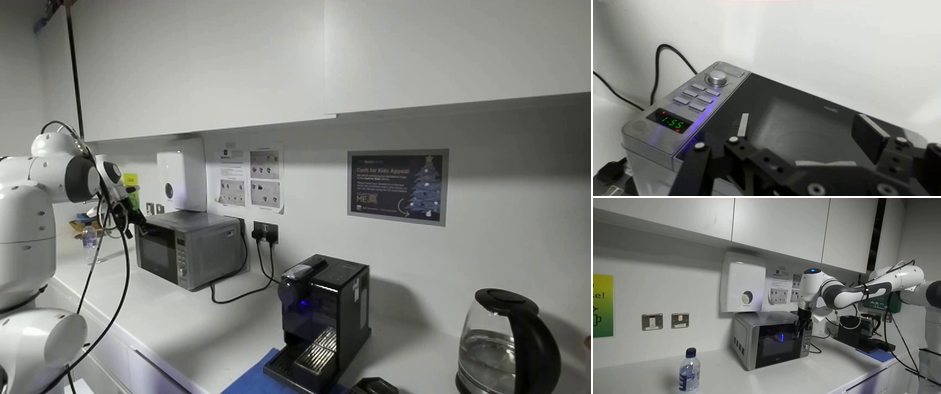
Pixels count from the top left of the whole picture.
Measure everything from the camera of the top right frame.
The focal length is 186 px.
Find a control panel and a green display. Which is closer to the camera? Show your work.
Control panel: at (693, 95), depth: about 29.8 cm
Green display: at (670, 119), depth: about 24.9 cm
Compare the depths: 24.9 < 29.8
Answer: green display
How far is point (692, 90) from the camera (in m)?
0.31
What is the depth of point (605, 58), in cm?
54.6
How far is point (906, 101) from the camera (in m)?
0.35
